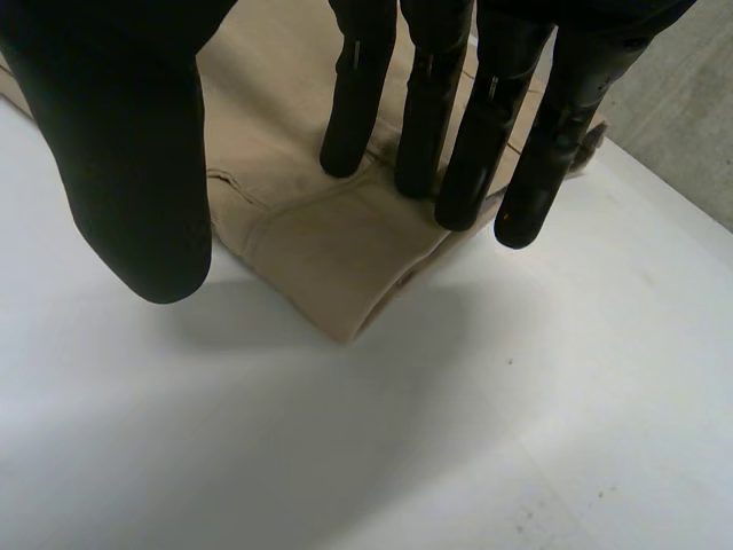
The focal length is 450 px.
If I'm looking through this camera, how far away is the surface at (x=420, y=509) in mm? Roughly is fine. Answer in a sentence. Along the camera's viewing axis, the surface at (x=420, y=509) is 111 mm out.
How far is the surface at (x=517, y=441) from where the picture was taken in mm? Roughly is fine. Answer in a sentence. The distance between the camera and the surface at (x=517, y=441) comes out to 139 mm.
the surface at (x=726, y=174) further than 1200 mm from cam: No
